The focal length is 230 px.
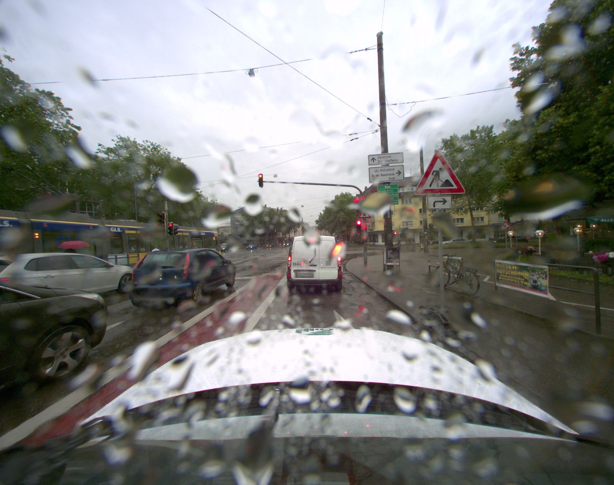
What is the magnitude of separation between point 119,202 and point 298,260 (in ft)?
128

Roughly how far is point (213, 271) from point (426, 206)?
5768mm

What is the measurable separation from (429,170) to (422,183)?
0.24 metres

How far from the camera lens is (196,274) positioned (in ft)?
19.3

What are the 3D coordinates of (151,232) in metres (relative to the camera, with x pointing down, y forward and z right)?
(-0.60, 16.31, -11.33)

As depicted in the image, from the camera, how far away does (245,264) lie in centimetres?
1699

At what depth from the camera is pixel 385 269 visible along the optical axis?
11632mm

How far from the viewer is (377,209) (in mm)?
11769

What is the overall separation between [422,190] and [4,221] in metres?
15.0

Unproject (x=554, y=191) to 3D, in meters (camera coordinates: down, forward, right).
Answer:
(-3.19, 14.88, 15.74)

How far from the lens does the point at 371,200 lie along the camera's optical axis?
38.7 feet

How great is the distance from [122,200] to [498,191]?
47435mm

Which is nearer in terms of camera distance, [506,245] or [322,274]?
[322,274]

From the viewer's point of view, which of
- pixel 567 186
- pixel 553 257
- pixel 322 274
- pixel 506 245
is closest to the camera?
pixel 322 274

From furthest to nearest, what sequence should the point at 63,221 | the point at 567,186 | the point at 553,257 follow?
the point at 567,186, the point at 553,257, the point at 63,221

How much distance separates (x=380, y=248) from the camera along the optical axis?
462 inches

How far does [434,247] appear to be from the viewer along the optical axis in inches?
1308

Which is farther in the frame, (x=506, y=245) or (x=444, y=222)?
(x=444, y=222)

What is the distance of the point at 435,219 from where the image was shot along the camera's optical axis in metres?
53.5

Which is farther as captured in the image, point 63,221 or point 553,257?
point 553,257

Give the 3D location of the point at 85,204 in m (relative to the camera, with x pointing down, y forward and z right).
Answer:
(-6.24, 39.50, -38.79)

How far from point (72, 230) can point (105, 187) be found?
100ft

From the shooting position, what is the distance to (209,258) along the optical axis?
582cm
